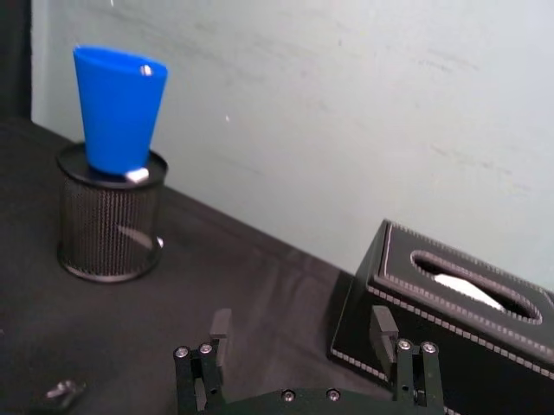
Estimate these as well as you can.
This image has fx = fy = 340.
range to pixel (531, 376) (millimetres)	238
black tissue box position in the image	(451, 320)
the blue cup distance from lens (millimetres)	232
camera proximity pixel (217, 202) vs pixel (121, 59)	pixel (121, 59)
